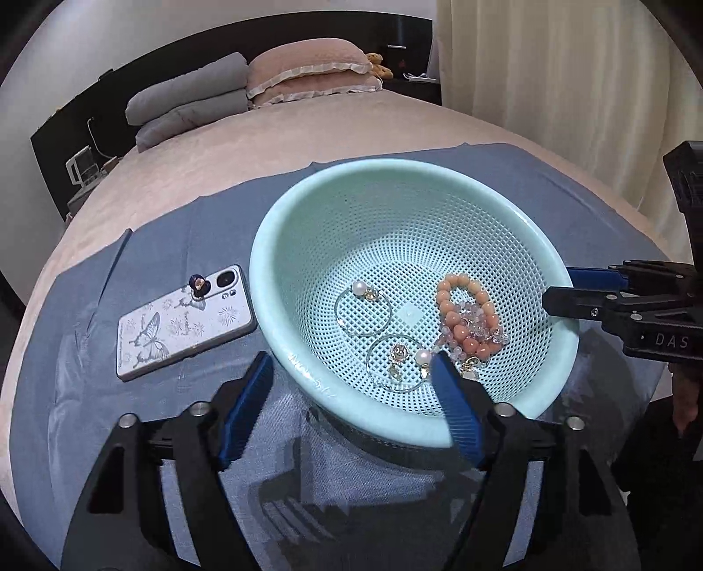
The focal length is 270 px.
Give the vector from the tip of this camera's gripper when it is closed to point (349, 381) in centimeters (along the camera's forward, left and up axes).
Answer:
(3.7, 0.1, -2.8)

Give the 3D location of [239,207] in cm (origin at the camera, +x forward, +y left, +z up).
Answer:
(33.9, 15.4, 10.6)

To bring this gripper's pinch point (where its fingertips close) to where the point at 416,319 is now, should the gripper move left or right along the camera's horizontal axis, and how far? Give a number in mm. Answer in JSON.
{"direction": "right", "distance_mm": 50}

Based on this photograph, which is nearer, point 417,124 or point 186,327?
point 186,327

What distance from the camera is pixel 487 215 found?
0.197 m

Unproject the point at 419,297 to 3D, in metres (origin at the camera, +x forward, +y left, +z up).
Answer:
(0.214, -0.055, -0.010)

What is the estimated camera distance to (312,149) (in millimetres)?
491

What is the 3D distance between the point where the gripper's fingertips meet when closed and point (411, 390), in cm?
6.6

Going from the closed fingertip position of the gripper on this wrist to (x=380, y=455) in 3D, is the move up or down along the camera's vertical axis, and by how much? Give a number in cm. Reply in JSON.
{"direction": "down", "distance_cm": 7.3}

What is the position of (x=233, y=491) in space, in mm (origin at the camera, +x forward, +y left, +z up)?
(125, 77, -135)

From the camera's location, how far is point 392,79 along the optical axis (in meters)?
1.325

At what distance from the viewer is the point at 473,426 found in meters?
0.068

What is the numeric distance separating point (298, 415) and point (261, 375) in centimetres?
8.7

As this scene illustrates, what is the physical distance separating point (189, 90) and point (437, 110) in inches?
42.69

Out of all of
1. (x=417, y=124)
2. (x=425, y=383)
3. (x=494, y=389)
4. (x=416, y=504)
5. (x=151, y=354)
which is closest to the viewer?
(x=416, y=504)

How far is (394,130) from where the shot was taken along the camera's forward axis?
0.569m

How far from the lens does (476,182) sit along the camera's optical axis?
195 mm

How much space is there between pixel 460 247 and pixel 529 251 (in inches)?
2.52

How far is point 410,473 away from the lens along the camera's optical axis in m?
0.136

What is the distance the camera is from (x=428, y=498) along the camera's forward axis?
0.404ft

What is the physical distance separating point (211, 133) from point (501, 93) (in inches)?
54.40

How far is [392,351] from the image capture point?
0.187m

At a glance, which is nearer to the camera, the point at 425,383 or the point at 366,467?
the point at 366,467

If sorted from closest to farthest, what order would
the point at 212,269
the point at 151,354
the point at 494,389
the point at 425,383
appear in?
the point at 494,389 < the point at 425,383 < the point at 151,354 < the point at 212,269

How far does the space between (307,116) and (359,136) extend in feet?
1.102

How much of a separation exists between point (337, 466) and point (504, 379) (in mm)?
121
